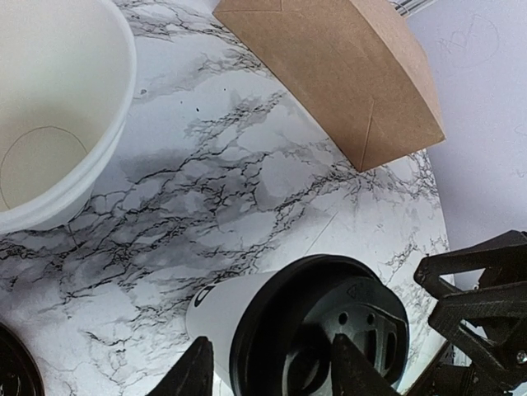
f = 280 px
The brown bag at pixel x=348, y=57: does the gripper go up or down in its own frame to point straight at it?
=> Up
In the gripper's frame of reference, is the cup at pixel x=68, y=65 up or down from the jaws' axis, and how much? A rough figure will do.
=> Up: 10 cm
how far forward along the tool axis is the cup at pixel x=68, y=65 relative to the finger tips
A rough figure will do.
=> 4 cm
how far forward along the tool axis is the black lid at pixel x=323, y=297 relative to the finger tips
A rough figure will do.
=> 1 cm
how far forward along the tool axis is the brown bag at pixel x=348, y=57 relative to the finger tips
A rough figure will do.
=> 21 cm
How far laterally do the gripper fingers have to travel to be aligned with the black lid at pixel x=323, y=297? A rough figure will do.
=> Right: 2 cm
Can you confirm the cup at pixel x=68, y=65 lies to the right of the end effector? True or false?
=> False
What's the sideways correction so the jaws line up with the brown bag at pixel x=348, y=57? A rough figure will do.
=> Right: 7 cm
